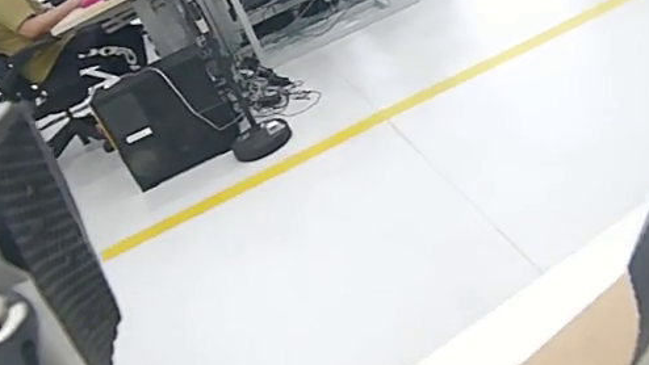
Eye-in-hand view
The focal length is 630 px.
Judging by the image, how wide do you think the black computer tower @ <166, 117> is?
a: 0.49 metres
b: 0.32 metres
a
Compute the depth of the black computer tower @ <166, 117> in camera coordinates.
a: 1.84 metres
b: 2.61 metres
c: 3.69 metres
b
